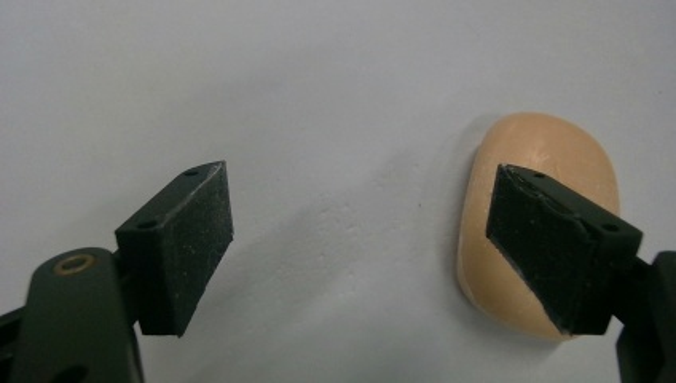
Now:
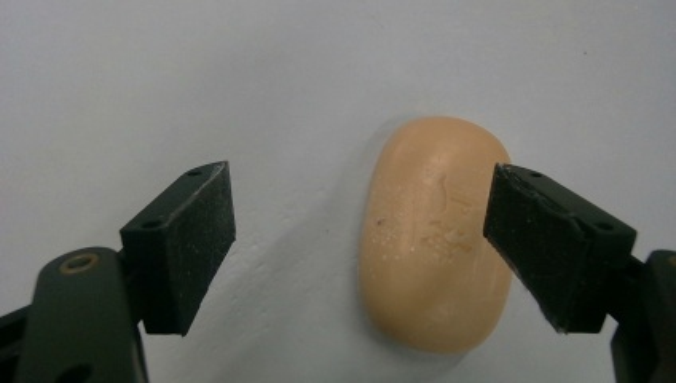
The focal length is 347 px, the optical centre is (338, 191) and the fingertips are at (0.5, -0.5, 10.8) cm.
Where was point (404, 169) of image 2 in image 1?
[503, 158]
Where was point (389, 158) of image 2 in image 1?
[489, 147]
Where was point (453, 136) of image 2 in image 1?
[548, 131]
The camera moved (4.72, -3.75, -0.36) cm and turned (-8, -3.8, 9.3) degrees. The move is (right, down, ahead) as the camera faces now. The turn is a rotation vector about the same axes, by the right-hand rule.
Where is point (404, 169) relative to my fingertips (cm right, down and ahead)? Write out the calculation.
In image 1: (503, 158)
Lens distortion: small
With the camera's turn undone = (503, 158) rotated by (8, 3.8, -9.3) degrees = (525, 76)
Shift in x = 525 - 404 = 121 px
Pixels from centre = 525 - 338 = 187 px
Depth = (focal length * move right - pixels from centre * move ahead) / shift = (347 * 4.72 - 187 * (-0.36)) / 121 = (1637.84 - (-67.32)) / 121 = 1705.16 / 121 = 14.1 cm
Right of the camera = (x - centre x) * depth / focal length = (404 - 338) * 14.1 / 347 = 2.7 cm
Down from the camera = (y - centre y) * depth / focal length = (169 - 191) * 14.1 / 347 = -0.9 cm
From the fingertips = (right, down, depth) - fingertips = (2.7, -0.9, 14.1) - (0.5, -0.5, 10.8) = (2.2, -0.4, 3.3) cm
Between the fingers? no
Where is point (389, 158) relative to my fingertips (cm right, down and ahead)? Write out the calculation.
In image 1: (489, 147)
Lens distortion: small
With the camera's turn undone = (489, 147) rotated by (8, 3.8, -9.3) degrees = (509, 67)
Shift in x = 509 - 389 = 120 px
Pixels from centre = 509 - 338 = 171 px
Depth = (focal length * move right - pixels from centre * move ahead) / shift = (347 * 4.72 - 171 * (-0.36)) / 120 = (1637.84 - (-61.56)) / 120 = 1699.4 / 120 = 14.2 cm
Right of the camera = (x - centre x) * depth / focal length = (389 - 338) * 14.2 / 347 = 2.1 cm
Down from the camera = (y - centre y) * depth / focal length = (158 - 191) * 14.2 / 347 = -1.4 cm
From the fingertips = (right, down, depth) - fingertips = (2.1, -1.4, 14.2) - (0.5, -0.5, 10.8) = (1.6, -0.9, 3.4) cm
Between the fingers? no
